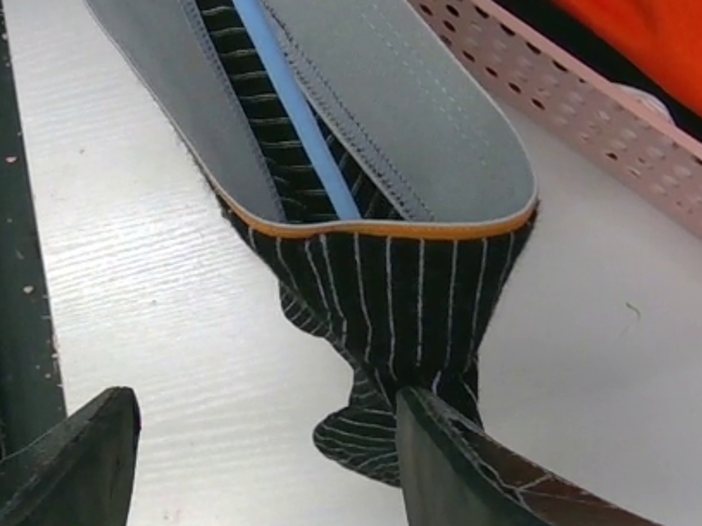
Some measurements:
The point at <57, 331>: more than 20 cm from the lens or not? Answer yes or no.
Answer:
yes
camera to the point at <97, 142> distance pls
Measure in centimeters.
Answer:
roughly 42.3 cm
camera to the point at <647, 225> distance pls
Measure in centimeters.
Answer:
roughly 41.5 cm
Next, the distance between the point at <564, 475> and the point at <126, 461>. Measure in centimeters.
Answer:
roughly 30.4 cm
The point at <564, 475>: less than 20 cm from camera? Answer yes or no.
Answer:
no
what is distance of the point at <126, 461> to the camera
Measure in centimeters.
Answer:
roughly 13.0 cm
